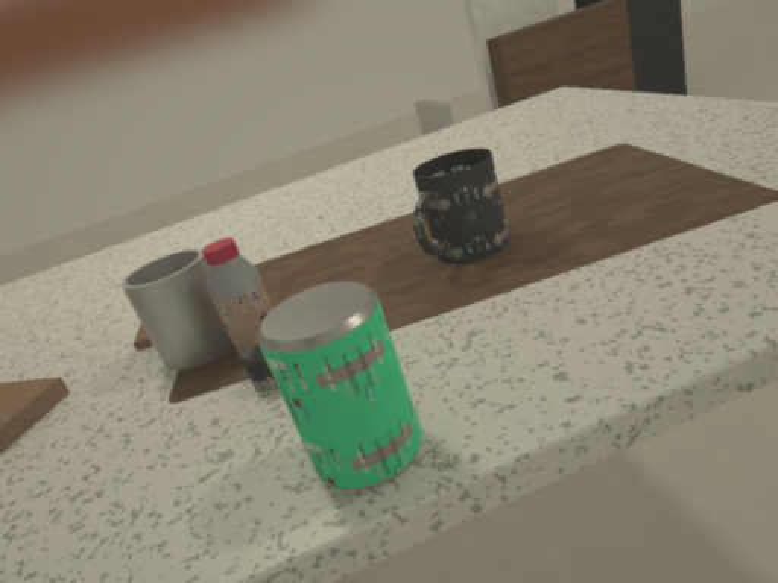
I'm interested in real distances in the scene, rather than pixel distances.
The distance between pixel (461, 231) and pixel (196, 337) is 27.6 centimetres.
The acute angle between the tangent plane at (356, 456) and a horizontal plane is 90 degrees.
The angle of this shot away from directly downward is 65 degrees.
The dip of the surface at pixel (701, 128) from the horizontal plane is 0 degrees.
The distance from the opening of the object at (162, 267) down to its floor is 9.0 centimetres.
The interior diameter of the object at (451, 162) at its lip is 8.0 centimetres.
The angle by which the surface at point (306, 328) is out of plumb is 90 degrees.
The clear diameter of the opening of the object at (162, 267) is 7.1 centimetres.
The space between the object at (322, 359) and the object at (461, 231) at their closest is 19.7 centimetres.
